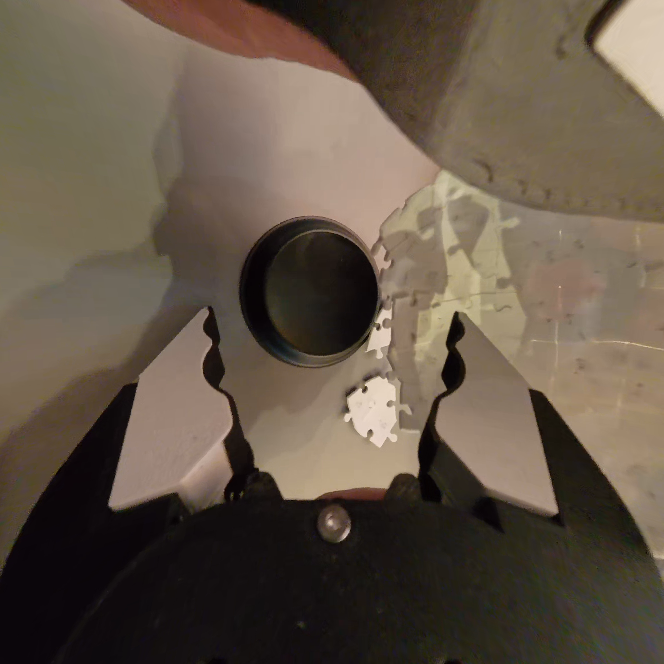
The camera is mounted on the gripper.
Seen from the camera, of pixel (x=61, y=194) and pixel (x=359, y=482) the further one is pixel (x=359, y=482).
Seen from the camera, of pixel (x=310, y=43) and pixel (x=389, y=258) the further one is pixel (x=389, y=258).
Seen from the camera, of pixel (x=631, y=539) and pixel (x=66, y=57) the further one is pixel (x=66, y=57).
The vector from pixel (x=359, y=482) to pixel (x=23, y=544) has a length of 0.185 m.
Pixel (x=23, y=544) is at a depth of 0.050 m.
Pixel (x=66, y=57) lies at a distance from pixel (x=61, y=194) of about 0.054 m.
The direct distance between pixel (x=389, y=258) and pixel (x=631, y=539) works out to 0.110 m.
